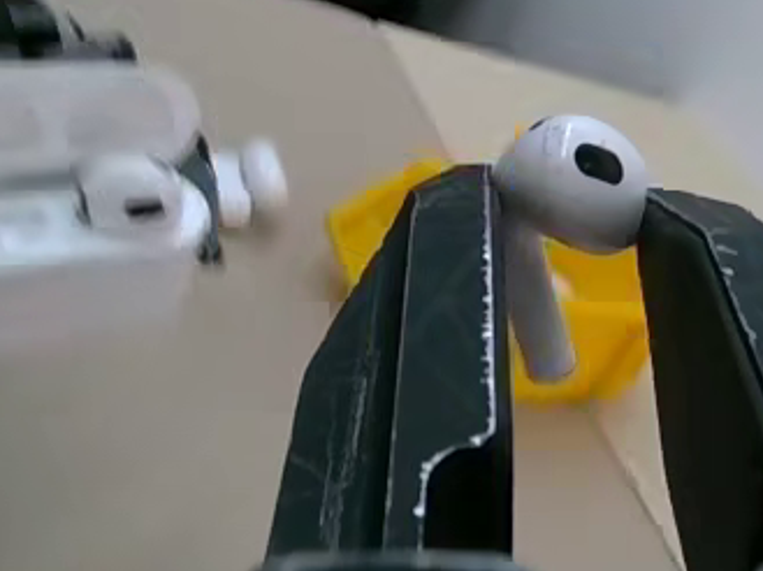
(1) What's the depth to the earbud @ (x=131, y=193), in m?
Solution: About 0.164 m.
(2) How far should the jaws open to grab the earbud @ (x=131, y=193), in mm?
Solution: About 17 mm.
